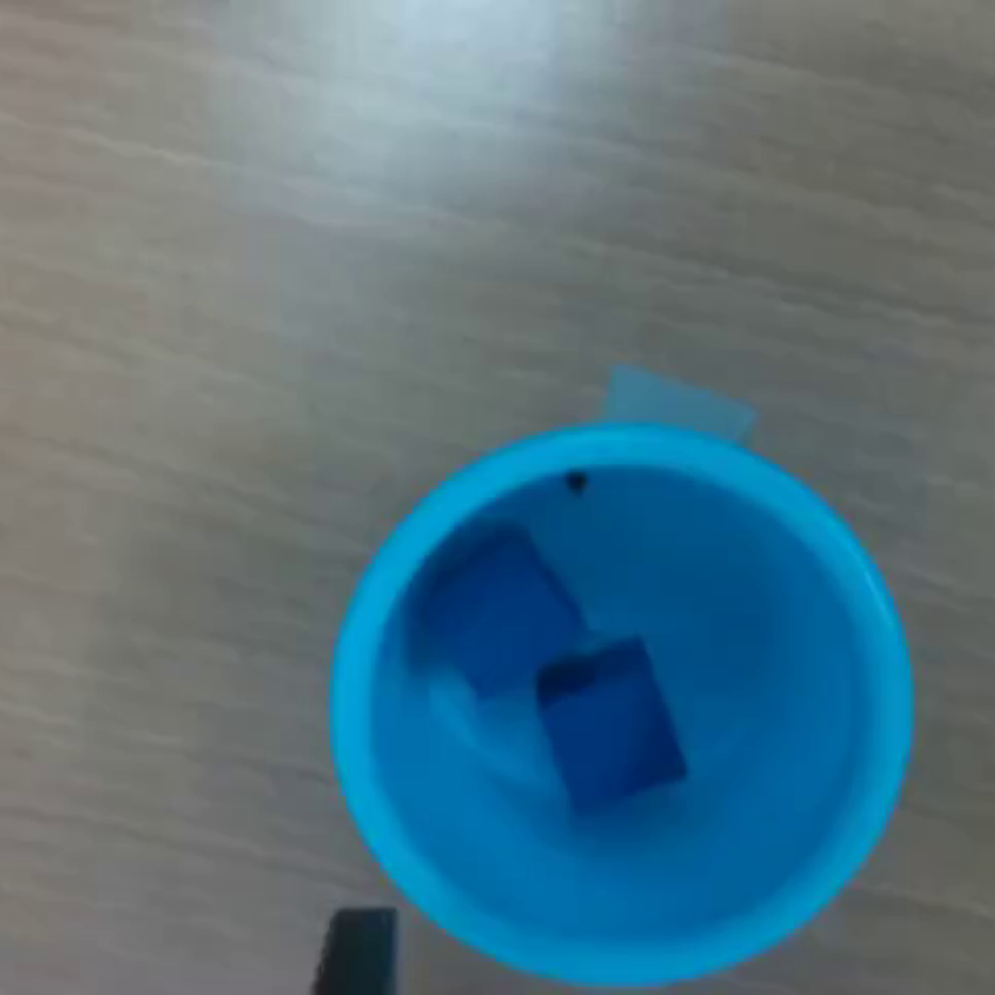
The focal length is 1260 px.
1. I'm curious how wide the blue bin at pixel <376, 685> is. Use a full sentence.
For the blue bin at pixel <376, 685>, the width is 9.9 centimeters.
